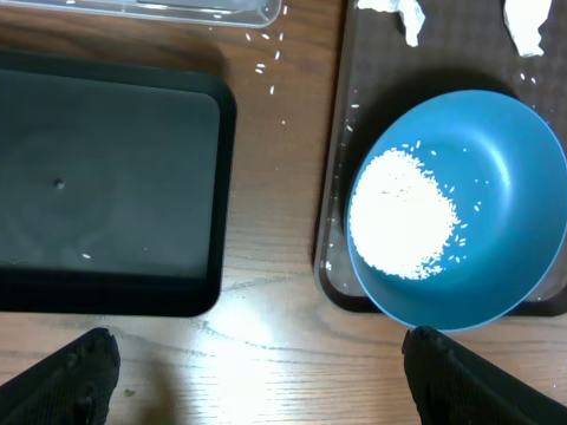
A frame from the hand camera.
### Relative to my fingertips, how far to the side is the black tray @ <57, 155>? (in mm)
About 156 millimeters to the left.

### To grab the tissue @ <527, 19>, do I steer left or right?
That's right.

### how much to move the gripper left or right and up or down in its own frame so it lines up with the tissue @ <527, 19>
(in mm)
It's 234 millimeters to the right and 79 millimeters up in the gripper's frame.

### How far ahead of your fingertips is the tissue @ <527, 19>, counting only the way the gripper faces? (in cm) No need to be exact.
30 centimeters forward.

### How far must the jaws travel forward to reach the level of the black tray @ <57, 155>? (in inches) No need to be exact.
About 8 inches, forward only.

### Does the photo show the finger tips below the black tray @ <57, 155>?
Yes.

